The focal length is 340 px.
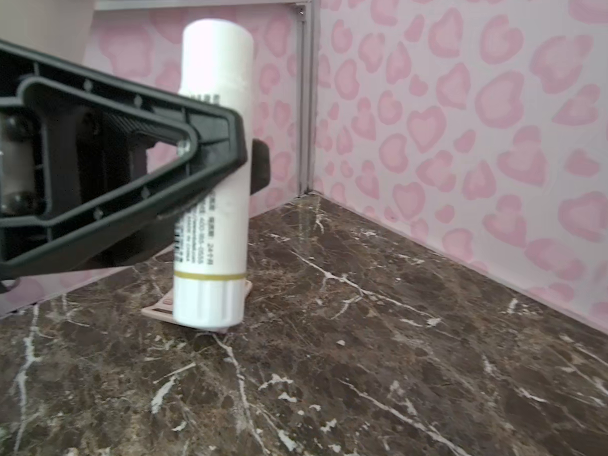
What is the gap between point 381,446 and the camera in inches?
13.71

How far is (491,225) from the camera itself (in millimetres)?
610

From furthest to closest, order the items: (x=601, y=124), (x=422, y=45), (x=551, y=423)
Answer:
(x=422, y=45) > (x=601, y=124) > (x=551, y=423)

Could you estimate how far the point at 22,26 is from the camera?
12.3 centimetres

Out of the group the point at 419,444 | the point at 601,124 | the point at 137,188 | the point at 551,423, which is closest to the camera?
the point at 137,188

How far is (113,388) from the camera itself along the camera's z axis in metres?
0.385

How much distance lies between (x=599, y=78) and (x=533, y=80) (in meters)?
0.069

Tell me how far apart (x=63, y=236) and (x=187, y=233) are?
3.6 centimetres

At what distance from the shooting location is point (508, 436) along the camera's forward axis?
14.40 inches

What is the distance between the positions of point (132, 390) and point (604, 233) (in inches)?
25.57

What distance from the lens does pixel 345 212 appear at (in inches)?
30.93

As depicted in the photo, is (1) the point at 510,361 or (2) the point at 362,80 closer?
(1) the point at 510,361

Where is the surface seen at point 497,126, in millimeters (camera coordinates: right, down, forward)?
(290, -141, 567)

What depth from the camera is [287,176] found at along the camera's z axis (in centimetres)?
89.3

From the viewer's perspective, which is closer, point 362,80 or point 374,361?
point 374,361

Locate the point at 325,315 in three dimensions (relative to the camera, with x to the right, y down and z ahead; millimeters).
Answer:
(30, 124, 508)

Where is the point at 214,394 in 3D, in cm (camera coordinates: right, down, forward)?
(-11.0, 19.0, 38.6)

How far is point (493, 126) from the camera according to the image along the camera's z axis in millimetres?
570

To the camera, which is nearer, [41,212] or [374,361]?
[41,212]

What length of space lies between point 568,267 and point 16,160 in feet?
2.156

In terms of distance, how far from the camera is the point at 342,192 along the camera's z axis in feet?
2.779

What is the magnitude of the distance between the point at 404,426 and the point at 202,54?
0.391m

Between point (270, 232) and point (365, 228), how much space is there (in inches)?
7.80
